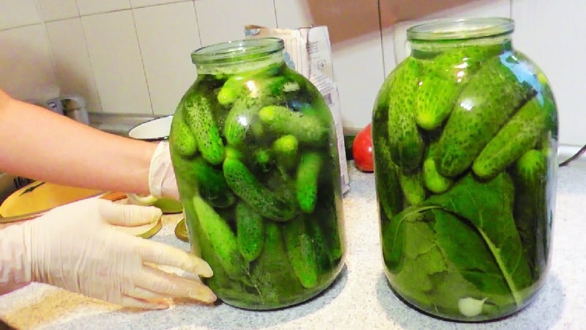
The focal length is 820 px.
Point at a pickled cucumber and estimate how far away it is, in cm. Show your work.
Position in the image: (481, 112)
Endpoints: (440, 172), (516, 61)
Apparent size = sqrt((516 - 440)^2 + (172 - 61)^2) = 135 px
True size: about 10.2 cm
Depth = focal length * true size / apparent size = 820 * 10.2 / 135 = 62.0 cm
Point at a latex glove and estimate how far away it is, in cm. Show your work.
Position in the image: (162, 173)
Endpoints: (160, 142), (165, 196)
Apparent size = sqrt((165 - 160)^2 + (196 - 142)^2) = 54 px
True size: about 6.2 cm
Depth = focal length * true size / apparent size = 820 * 6.2 / 54 = 94.1 cm
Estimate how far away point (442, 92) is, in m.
0.62
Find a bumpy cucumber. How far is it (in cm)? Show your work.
Position in the image: (532, 207)
Endpoints: (529, 150), (537, 275)
Apparent size = sqrt((537 - 529)^2 + (275 - 150)^2) = 125 px
True size: about 9.7 cm
Depth = focal length * true size / apparent size = 820 * 9.7 / 125 = 63.6 cm
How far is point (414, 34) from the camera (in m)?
0.65
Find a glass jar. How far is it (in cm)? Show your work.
Position in the image: (464, 170)
Endpoints: (464, 20), (466, 320)
Apparent size = sqrt((466 - 464)^2 + (320 - 20)^2) = 300 px
True size: about 23.3 cm
Depth = focal length * true size / apparent size = 820 * 23.3 / 300 = 63.7 cm
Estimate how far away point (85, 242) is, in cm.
75.6
